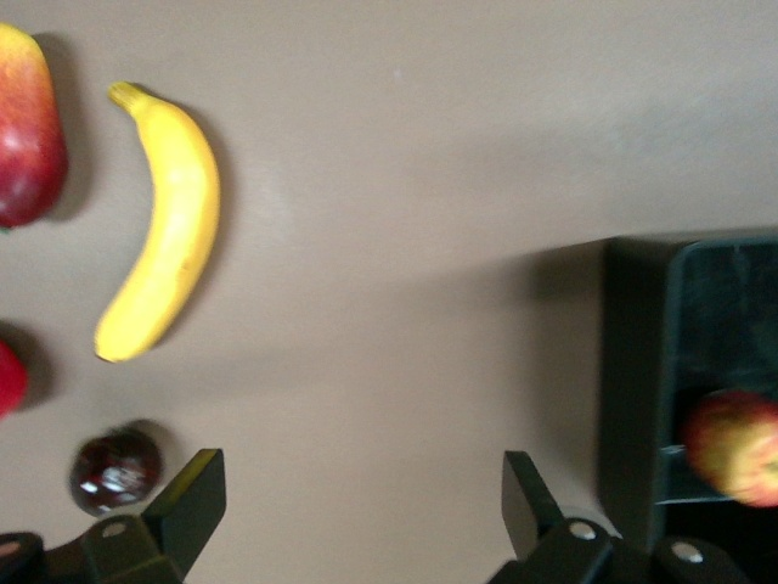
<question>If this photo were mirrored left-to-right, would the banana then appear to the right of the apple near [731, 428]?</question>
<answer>yes</answer>
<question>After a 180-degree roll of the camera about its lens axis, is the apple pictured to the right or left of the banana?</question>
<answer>left</answer>
